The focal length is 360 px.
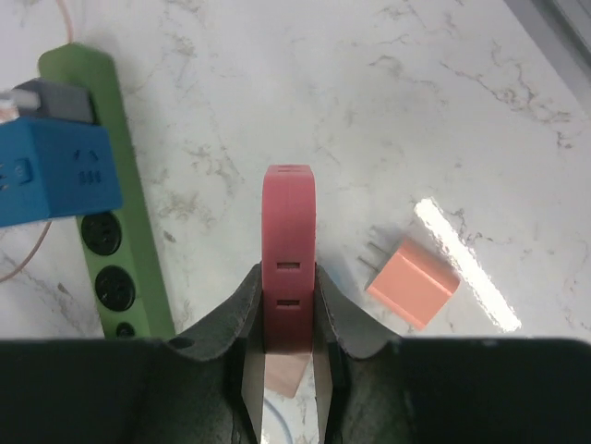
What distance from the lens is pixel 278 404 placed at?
0.945 feet

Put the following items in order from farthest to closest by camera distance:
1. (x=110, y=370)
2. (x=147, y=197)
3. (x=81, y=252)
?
(x=81, y=252) → (x=147, y=197) → (x=110, y=370)

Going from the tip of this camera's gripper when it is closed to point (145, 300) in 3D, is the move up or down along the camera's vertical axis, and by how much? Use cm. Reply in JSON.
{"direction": "down", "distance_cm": 3.8}

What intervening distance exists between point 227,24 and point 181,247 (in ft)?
0.557

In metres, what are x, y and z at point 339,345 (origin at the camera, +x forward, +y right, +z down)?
(0.071, 0.009, 0.024)

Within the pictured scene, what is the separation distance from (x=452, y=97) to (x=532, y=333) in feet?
0.528

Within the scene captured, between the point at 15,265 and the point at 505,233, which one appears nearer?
the point at 505,233

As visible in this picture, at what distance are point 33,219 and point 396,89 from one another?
236mm

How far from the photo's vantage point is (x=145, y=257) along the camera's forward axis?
28.4 cm

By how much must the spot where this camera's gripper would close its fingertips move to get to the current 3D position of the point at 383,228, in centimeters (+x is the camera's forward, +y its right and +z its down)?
(9.9, 6.3, -1.7)

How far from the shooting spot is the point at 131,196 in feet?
0.913

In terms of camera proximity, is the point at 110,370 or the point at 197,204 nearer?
the point at 110,370

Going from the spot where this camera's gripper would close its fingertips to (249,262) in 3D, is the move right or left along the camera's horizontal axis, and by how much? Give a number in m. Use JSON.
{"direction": "left", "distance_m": 0.032}

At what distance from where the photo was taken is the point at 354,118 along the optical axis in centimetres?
24.2

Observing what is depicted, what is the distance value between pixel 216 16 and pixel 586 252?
0.951ft

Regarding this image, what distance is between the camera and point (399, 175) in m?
0.240

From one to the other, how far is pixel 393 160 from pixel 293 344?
0.522 feet

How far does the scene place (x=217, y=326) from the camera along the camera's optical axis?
85 millimetres

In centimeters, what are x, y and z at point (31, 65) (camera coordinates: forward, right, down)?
(30.2, -22.1, -13.3)

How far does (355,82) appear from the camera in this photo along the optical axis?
23.9cm

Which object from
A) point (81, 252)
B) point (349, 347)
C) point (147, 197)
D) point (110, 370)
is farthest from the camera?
point (81, 252)

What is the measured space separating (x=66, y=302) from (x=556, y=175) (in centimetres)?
39.9

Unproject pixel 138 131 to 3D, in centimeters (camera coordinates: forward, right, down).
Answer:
(28.5, -12.4, -7.2)

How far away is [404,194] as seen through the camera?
0.241 meters

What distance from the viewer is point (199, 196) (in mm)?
280

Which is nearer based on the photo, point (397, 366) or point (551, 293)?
point (397, 366)

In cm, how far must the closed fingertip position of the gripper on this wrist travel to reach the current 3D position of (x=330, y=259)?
11.5
